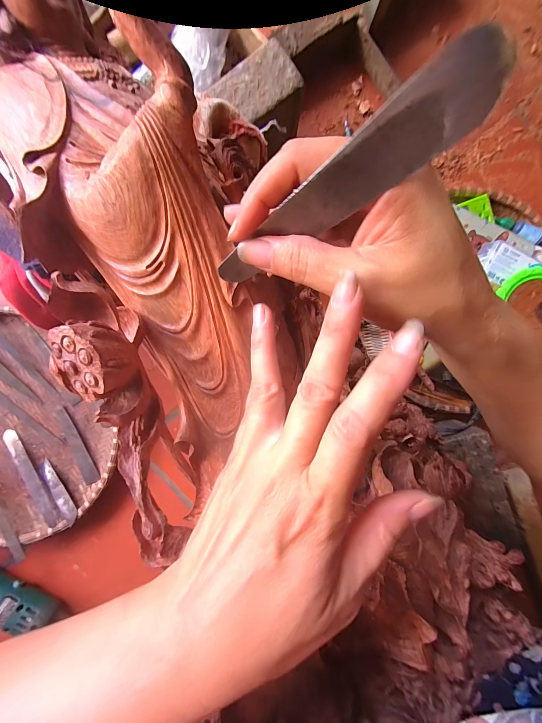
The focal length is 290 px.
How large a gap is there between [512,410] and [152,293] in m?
0.241

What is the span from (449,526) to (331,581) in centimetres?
15.1

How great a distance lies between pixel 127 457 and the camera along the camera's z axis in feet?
0.604

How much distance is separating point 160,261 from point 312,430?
0.134m

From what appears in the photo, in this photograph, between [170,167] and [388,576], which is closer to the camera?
[170,167]

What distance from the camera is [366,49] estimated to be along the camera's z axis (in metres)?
0.408

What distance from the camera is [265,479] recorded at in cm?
12.2

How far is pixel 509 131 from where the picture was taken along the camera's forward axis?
451mm

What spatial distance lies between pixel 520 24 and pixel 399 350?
0.688m

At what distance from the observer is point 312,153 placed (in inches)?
4.32

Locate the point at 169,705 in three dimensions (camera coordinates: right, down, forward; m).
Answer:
(-0.037, 0.126, 0.106)

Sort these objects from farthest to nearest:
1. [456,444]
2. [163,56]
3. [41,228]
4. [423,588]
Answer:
[456,444] → [423,588] → [41,228] → [163,56]

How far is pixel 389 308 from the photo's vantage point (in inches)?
4.86

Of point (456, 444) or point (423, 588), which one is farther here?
point (456, 444)

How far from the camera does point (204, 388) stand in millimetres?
211

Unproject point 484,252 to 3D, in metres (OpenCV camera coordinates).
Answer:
(0.301, -0.154, 0.407)

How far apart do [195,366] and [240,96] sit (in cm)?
31.0

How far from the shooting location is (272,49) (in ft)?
1.007

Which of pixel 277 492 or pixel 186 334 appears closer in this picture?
pixel 277 492

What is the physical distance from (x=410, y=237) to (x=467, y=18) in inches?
24.60

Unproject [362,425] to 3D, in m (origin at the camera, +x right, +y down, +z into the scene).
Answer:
(0.033, 0.023, 0.105)

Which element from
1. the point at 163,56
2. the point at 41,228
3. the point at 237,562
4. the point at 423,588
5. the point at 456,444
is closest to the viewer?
the point at 237,562

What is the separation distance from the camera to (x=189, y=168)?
0.534 feet
